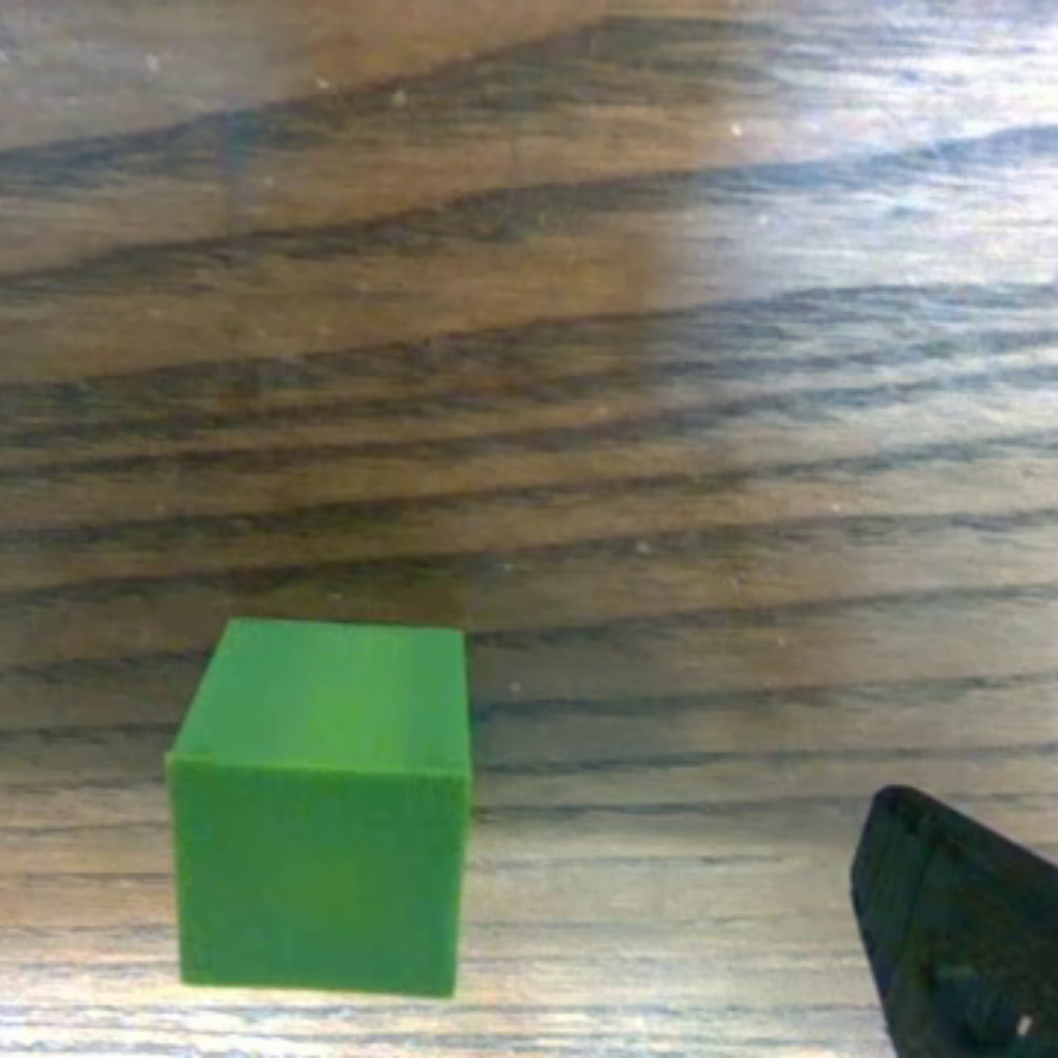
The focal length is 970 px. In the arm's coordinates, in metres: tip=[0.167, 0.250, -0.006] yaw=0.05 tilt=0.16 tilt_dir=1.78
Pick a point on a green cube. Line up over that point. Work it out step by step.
Green cube: pixel (321, 841)
Going straight down, the gripper lands at: (401, 834)
Error right in the picture ≈ -0.006 m
Error up in the picture ≈ 0.010 m
Picture right, in the arm's axes = (cos(yaw), sin(yaw)) = (cos(0.05), sin(0.05)) = (0.999, 0.050)
Picture up, in the arm's axes = (-sin(yaw), cos(yaw)) = (-0.050, 0.999)
Move = error right × picture right + error up × picture up = -0.006 × (0.999, 0.050) + 0.010 × (-0.050, 0.999) = (-0.006, 0.010) m
Goal = tip + move = (0.167, 0.250) + (-0.006, 0.010) = (0.161, 0.260) m
Distance to move = √((-0.006)² + 0.010²) = 0.012 m
Lined up already (within 0.02 m)? 0.012 < 0.02, so yes
